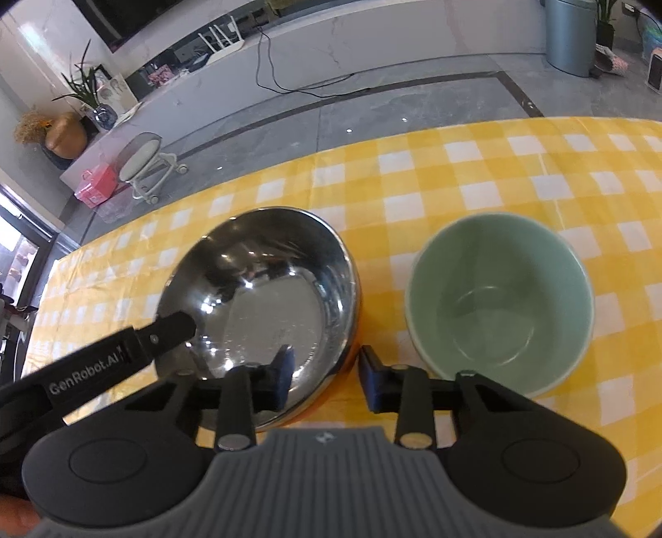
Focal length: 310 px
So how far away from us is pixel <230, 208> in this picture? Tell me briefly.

Relative to the camera, pixel <230, 208> sits at a depth of 309 millimetres.

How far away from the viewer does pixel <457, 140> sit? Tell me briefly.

In camera coordinates, pixel <457, 140> has a depth of 248 millimetres.

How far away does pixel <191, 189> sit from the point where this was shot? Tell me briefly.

The distance from the camera to pixel <191, 189> is 1154 millimetres.

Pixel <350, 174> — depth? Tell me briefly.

The distance between the lens and pixel <350, 174> is 270 millimetres.

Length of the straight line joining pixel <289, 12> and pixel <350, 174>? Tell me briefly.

Measured in 3D, the distance from pixel <289, 12> to pixel <350, 174> is 1453 millimetres.

